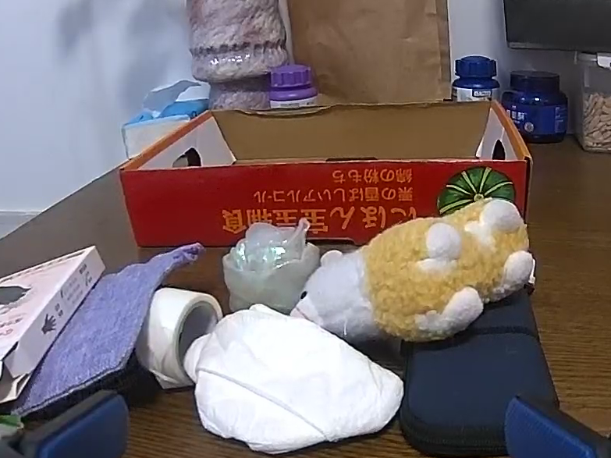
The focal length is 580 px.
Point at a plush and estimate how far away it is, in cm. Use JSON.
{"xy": [423, 280], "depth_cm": 25.8}
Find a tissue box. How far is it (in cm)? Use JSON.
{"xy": [6, 332], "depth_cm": 29.6}
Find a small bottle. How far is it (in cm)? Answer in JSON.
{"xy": [474, 83], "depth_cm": 69.4}
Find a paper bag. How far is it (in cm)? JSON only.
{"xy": [366, 5], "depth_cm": 67.2}
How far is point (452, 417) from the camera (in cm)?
23.9
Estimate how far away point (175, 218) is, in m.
0.464
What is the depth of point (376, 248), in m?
0.278
